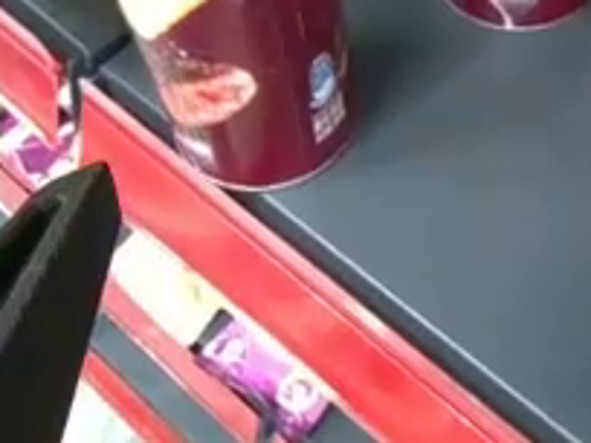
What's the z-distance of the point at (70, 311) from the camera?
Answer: 0.110 meters
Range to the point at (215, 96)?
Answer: 0.281 meters
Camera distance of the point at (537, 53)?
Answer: 0.351 meters
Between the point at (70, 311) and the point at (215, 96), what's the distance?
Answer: 0.177 meters
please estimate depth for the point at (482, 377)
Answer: 0.287 meters
